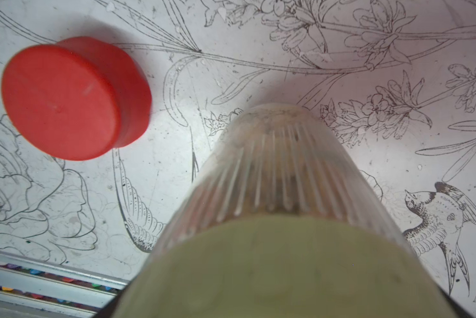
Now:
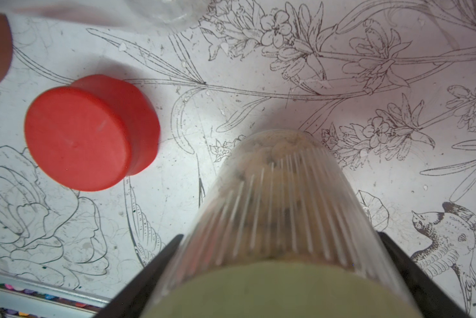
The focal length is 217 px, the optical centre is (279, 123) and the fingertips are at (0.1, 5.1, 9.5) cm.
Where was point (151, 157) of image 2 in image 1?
[142, 128]
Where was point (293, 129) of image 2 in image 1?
[291, 104]
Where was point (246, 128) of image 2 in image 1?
[242, 101]
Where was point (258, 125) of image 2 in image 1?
[255, 98]
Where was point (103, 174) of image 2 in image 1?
[90, 143]
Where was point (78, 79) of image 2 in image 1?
[61, 40]
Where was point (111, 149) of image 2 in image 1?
[99, 117]
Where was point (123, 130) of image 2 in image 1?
[112, 96]
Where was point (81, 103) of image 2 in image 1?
[65, 63]
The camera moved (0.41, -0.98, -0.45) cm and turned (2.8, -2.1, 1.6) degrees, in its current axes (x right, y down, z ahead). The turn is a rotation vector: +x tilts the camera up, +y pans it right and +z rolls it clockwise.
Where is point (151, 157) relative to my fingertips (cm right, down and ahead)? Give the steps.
In image 1: (142, 128)
Lens distortion: small, but non-square pixels can throw off triangulation
Depth by eye ~ 16.2 cm
Right of the camera ~ -9.5 cm
Down from the camera ~ 2.3 cm
Offset = (right, down, depth) - fingertips = (-9.5, 2.3, 16.2) - (0.1, 5.1, 9.5) = (-9.6, -2.8, 6.7) cm
Between the fingers? no
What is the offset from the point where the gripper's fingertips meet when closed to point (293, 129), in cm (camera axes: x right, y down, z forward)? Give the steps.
In image 1: (291, 104)
Lens distortion: small, but non-square pixels can throw off triangulation
Depth by eye ~ 16.3 cm
Right of the camera = (x - centre x) * depth / focal length = (293 - 279) * 16.3 / 217 = 1.1 cm
Down from the camera = (y - centre y) * depth / focal length = (129 - 123) * 16.3 / 217 = 0.5 cm
Offset = (right, down, depth) - fingertips = (1.1, 0.5, 16.3) - (0.1, 5.1, 9.5) = (1.0, -4.6, 6.8) cm
Between the fingers? no
